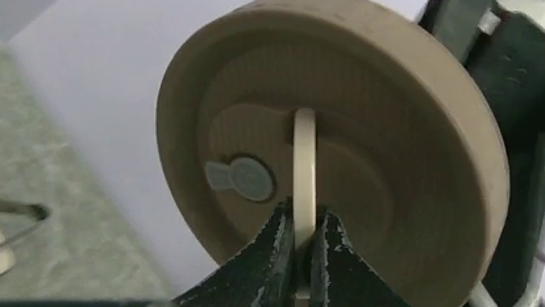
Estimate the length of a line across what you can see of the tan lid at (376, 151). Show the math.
True span ≈ 10.4 cm
Endpoints: (160, 98), (507, 184)
Span in pixels = √((507 − 160)² + (184 − 98)²) = 357 px
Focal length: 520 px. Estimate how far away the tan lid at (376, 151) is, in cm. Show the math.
Depth = focal length × true span ÷ span in pixels = 520 × 10.4 ÷ 357 = 15.1 cm
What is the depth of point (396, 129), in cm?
14.0
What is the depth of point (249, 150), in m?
0.156
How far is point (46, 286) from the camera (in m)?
0.611
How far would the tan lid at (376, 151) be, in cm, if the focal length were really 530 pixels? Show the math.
Depth = focal length × true span ÷ span in pixels = 530 × 10.4 ÷ 357 = 15.4 cm
